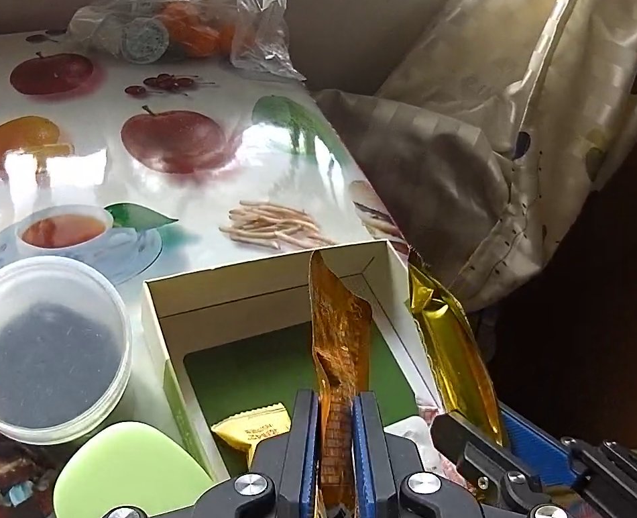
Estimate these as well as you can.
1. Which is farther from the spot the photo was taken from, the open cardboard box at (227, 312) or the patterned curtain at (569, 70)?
the patterned curtain
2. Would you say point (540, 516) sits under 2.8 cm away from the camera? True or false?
false
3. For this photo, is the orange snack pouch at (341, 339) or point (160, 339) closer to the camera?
the orange snack pouch at (341, 339)
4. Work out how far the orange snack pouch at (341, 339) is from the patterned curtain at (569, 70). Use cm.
54.4 cm
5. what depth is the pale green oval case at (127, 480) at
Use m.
0.098 m
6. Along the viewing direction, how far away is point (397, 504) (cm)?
7.0 cm
